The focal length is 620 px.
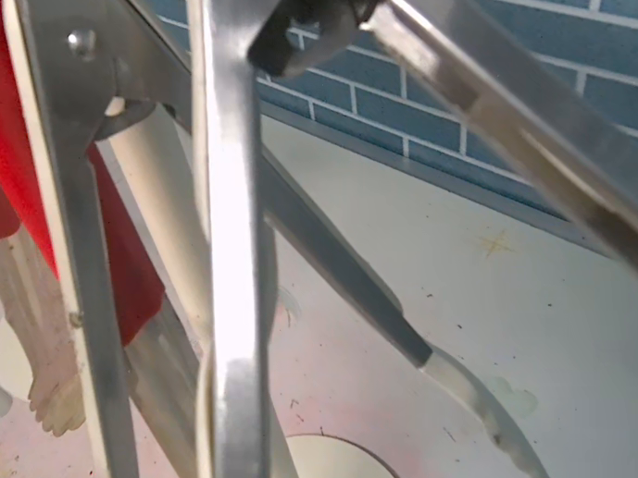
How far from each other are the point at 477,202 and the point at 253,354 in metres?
0.535

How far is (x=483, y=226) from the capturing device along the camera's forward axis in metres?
0.580

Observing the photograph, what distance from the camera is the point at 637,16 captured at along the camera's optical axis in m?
0.445

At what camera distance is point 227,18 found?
0.292ft

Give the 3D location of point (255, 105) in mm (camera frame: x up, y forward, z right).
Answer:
(18, 89, -10)

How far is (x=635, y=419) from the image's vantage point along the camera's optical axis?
1.520ft

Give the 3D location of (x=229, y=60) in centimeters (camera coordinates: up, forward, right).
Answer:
(2.4, 8.8, -1.3)

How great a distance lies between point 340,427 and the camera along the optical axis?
472 millimetres

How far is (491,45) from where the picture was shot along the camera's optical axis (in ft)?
0.314

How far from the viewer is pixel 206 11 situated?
0.089m

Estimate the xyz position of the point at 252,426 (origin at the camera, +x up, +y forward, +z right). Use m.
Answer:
(-0.023, 0.086, -0.010)

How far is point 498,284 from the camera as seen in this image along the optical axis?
53.8cm

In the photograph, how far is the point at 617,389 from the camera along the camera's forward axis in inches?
18.76
